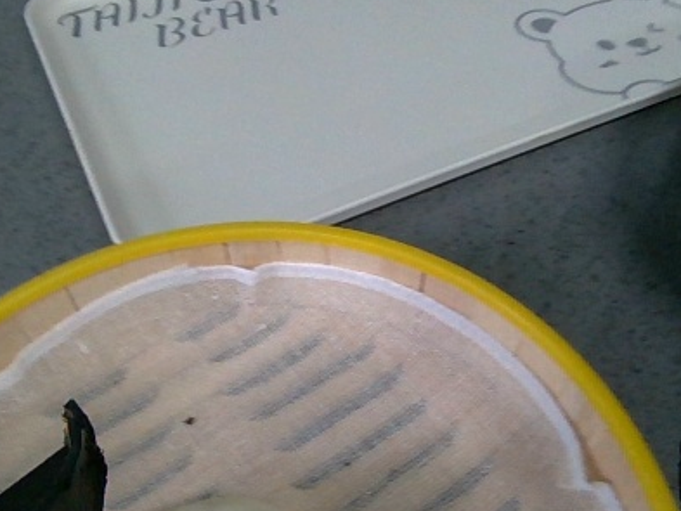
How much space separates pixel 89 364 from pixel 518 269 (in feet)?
0.575

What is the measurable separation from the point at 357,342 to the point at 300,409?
0.100ft

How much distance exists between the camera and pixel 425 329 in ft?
0.731

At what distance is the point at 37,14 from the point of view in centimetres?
44.0

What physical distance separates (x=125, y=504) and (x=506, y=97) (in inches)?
11.01

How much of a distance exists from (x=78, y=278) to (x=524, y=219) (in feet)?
0.637

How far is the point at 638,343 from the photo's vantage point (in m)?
0.267

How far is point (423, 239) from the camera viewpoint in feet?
1.004

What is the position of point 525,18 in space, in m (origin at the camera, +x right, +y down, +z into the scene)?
(0.111, -0.141, 0.428)

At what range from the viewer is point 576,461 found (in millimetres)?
188

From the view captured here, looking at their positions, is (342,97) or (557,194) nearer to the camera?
(557,194)

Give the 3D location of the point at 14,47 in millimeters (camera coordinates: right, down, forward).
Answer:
(-200, -127, 429)

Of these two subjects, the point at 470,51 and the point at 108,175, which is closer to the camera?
the point at 108,175

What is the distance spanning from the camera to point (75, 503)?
0.084 metres

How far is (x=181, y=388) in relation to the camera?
0.734 ft

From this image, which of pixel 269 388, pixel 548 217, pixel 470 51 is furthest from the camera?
pixel 470 51

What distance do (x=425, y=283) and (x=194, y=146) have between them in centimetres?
18.1

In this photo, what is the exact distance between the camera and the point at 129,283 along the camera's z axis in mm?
223

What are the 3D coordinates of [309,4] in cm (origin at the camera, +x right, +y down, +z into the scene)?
(-2.0, -15.7, 44.9)

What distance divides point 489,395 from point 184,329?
10.3 centimetres

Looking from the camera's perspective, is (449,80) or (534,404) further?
(449,80)

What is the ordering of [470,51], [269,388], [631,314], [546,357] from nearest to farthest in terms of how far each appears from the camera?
[546,357] < [269,388] < [631,314] < [470,51]

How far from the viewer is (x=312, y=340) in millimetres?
234
